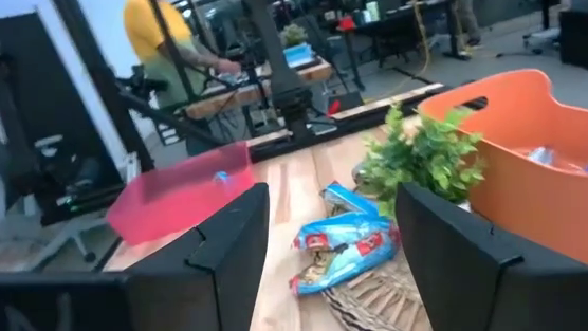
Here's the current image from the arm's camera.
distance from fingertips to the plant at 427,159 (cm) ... 22
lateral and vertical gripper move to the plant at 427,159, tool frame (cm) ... 9 right / 6 down
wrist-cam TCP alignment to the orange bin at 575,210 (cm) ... 19 right / 8 down
